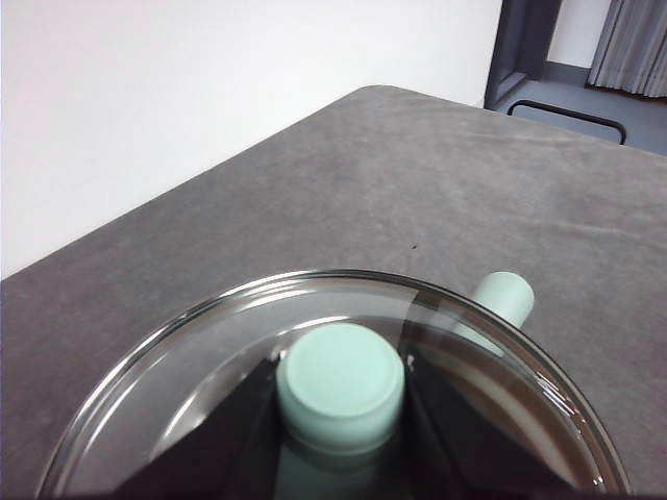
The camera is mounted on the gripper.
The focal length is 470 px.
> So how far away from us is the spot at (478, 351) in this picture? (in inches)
6.3in.
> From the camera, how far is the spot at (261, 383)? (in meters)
0.100m.
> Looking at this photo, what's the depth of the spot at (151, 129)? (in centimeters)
51.8cm.
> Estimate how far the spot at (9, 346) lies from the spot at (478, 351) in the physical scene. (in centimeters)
38.7cm.
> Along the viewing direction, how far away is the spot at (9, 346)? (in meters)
0.383m.
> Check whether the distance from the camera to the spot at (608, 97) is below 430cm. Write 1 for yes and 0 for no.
1
